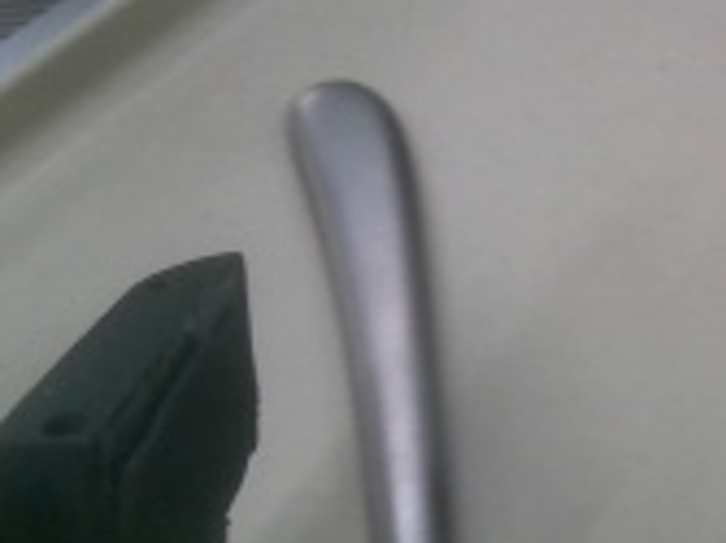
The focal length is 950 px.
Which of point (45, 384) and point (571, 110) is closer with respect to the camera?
point (45, 384)

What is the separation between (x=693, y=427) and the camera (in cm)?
13.8

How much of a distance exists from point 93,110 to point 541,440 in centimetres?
9.1

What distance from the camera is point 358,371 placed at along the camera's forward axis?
144mm

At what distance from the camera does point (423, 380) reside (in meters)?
0.143

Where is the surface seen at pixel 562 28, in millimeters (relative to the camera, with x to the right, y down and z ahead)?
(37, -44, 168)

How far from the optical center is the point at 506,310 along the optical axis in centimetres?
14.7

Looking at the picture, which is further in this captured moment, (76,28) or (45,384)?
(76,28)

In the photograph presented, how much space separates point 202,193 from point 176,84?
0.022 metres

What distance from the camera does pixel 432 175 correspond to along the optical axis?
0.157 meters

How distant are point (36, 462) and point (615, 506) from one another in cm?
9.2

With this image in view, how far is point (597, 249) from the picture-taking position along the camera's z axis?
5.92 inches

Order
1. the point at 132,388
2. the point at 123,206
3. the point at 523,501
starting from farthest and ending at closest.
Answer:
the point at 123,206
the point at 523,501
the point at 132,388

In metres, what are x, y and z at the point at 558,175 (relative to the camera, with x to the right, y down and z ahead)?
(0.033, -0.016, 0.156)

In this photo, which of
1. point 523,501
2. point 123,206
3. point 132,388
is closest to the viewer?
point 132,388

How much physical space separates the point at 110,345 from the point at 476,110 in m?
0.096

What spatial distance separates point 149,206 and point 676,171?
0.286ft

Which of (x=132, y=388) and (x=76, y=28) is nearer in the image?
(x=132, y=388)

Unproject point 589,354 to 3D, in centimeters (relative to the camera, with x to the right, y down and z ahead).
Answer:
(3.5, 1.3, 14.3)

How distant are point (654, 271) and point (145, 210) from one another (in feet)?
0.271

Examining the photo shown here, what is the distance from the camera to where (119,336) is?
0.082 metres

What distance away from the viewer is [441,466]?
0.453 feet

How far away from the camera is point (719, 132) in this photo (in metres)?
0.158
